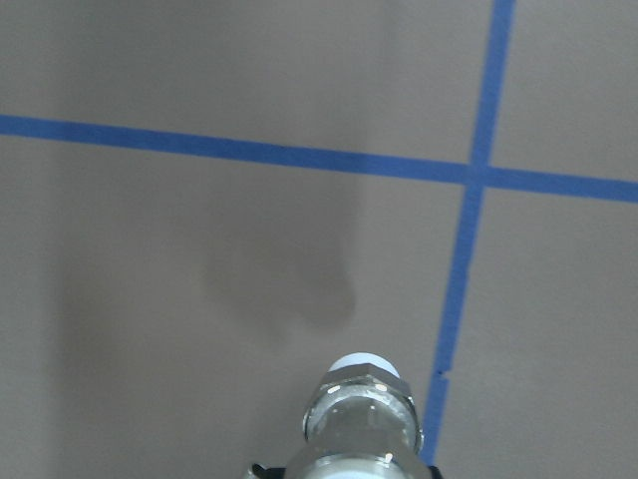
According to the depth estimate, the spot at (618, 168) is 22.1 cm from the camera.
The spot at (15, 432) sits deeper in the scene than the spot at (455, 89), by 4.1 cm.
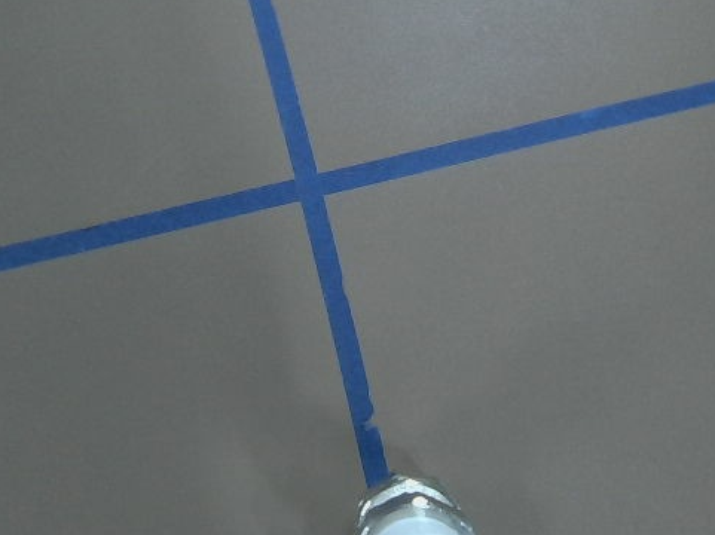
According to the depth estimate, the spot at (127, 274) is 29.3 cm from the camera.
